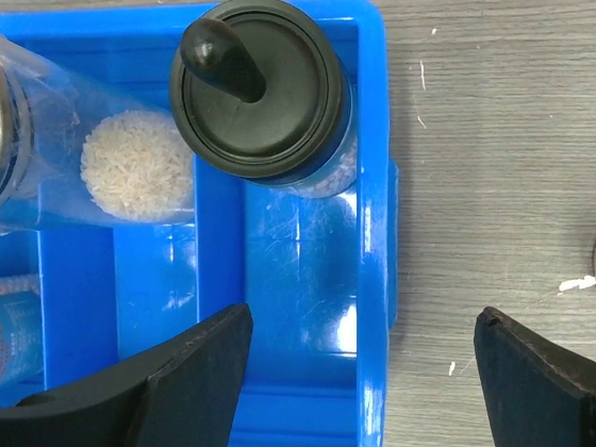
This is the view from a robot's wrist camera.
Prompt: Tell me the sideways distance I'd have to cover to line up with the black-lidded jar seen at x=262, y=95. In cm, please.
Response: 3.2 cm to the left.

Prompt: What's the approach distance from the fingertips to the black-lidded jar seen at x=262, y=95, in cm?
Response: 5.9 cm.

